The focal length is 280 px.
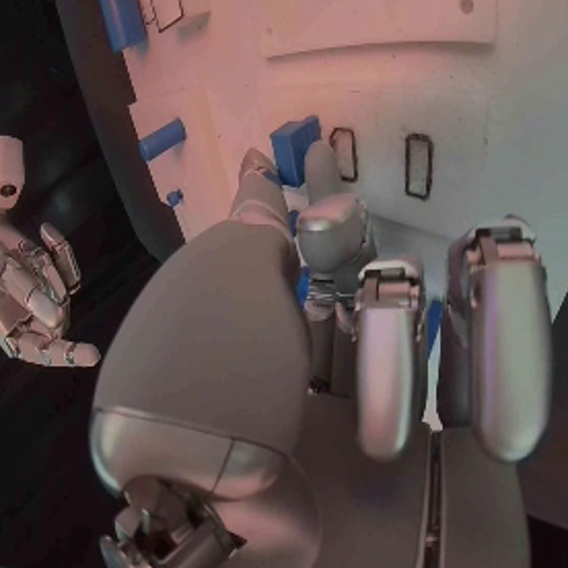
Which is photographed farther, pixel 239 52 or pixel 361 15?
pixel 239 52

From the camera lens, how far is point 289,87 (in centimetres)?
13.6

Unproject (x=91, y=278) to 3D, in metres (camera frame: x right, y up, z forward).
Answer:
(-0.833, -0.007, 1.060)

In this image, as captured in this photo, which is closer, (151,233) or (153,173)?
(153,173)

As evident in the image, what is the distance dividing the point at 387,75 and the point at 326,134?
0.042m

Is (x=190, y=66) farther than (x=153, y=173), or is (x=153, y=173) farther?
(x=153, y=173)

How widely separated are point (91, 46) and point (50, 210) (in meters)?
0.812

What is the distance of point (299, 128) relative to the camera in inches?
4.86

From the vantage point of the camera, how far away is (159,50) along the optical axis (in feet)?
0.630

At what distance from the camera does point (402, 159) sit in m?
0.114

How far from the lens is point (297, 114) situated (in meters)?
0.140

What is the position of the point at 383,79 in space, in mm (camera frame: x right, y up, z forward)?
(44, 69, 103)

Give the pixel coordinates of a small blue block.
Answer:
(295,138)

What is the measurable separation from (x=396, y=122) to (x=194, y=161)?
0.591ft

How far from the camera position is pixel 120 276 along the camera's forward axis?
42.67 inches

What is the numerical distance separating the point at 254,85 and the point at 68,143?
3.481 ft

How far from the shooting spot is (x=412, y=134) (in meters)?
0.104

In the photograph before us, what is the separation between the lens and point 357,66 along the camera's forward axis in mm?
108
